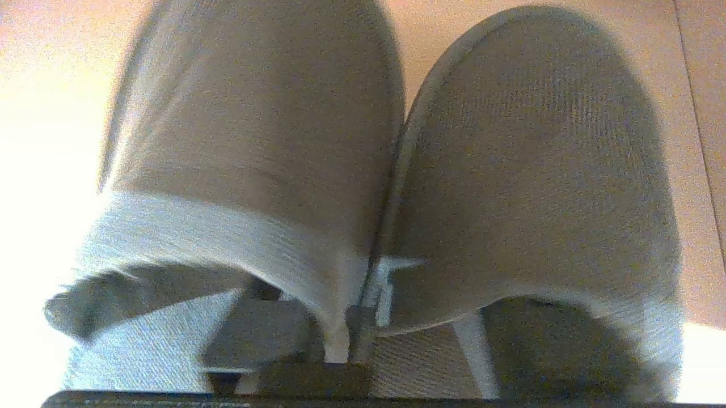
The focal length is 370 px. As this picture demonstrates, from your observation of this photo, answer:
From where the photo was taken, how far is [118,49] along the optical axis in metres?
0.279
